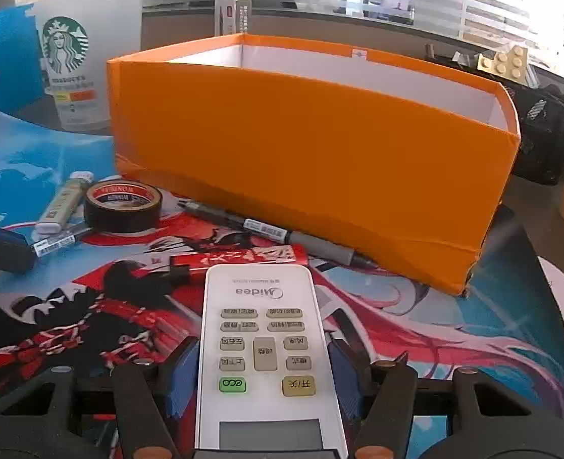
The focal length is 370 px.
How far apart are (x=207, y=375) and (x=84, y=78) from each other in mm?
393

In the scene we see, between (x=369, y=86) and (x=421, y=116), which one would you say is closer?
(x=421, y=116)

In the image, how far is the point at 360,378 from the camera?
0.093 metres

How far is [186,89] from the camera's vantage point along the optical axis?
8.91 inches

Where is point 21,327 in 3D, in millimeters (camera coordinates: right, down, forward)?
(-142, 51, 165)

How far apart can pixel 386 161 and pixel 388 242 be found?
48 millimetres

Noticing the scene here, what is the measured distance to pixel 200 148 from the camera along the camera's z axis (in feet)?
0.801

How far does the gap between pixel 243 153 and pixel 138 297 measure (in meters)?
0.106

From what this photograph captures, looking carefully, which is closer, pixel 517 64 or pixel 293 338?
pixel 293 338

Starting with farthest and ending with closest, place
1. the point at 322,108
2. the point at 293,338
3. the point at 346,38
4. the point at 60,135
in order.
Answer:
the point at 346,38 > the point at 60,135 > the point at 322,108 > the point at 293,338

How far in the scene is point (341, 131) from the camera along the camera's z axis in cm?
19.2

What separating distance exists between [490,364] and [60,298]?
240 mm

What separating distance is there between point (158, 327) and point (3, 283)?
0.117 metres

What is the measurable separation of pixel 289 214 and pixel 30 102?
601 millimetres

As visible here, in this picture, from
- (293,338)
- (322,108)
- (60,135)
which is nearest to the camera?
(293,338)

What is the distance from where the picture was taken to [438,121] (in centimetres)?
16.6

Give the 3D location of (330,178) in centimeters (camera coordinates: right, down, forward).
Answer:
(2.7, -2.9, 20.8)

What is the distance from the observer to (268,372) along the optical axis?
4.99 inches

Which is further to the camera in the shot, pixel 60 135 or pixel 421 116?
pixel 60 135

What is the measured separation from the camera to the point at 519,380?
0.519 feet

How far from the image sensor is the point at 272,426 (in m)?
0.109

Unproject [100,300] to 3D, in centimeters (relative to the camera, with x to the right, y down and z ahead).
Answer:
(-10.0, 3.8, 19.0)

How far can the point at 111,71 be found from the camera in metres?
0.252
